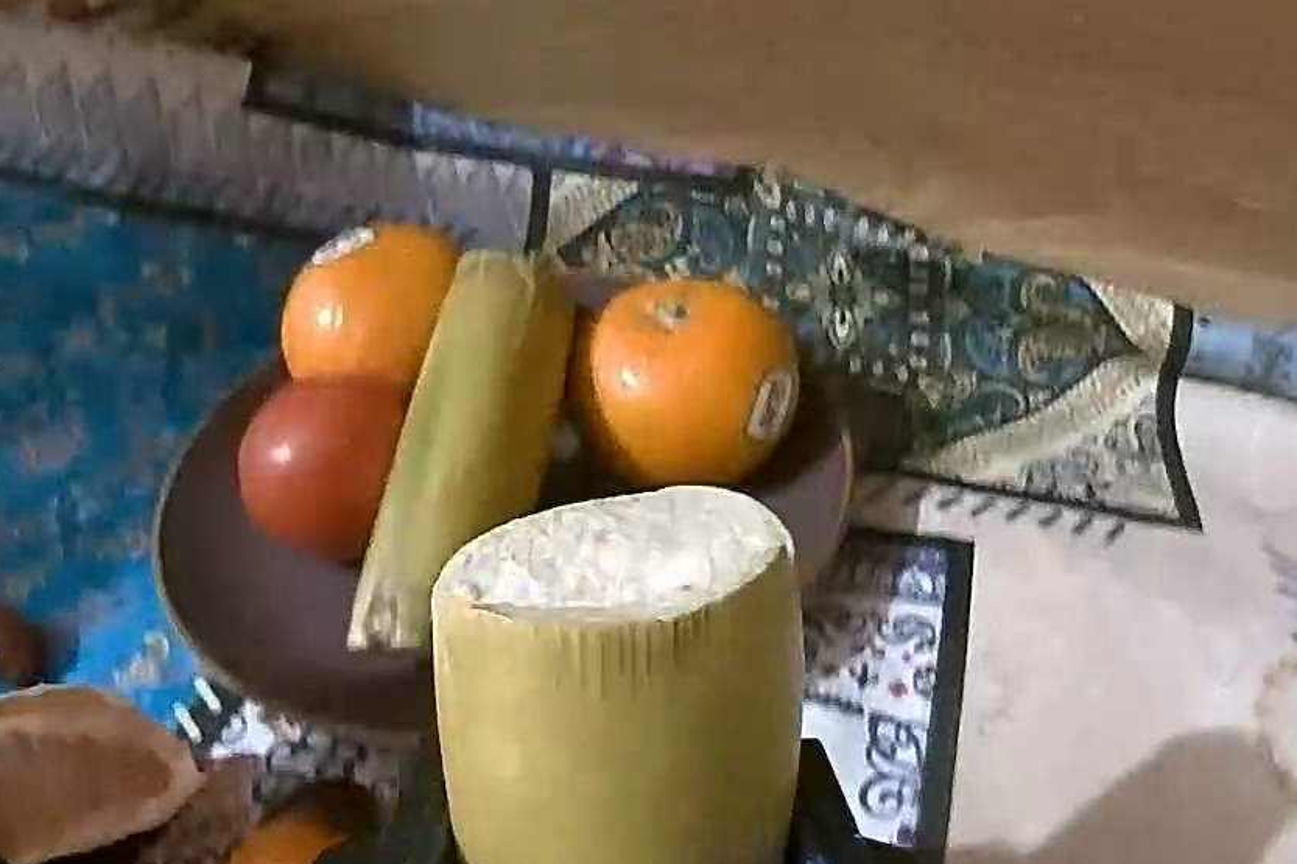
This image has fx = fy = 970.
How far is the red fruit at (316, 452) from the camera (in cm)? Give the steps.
Physical size ≈ 4.5 cm
Endpoints: (288, 545), (340, 379)
Size in the image = √((340 - 288)² + (545 - 379)²) = 174 px
Distance from the camera = focal length × physical size / size in the image = 970 × 4.5 / 174 = 25.1 cm
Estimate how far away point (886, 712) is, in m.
0.216
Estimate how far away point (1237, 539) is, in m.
0.248
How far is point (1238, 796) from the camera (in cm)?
18.5
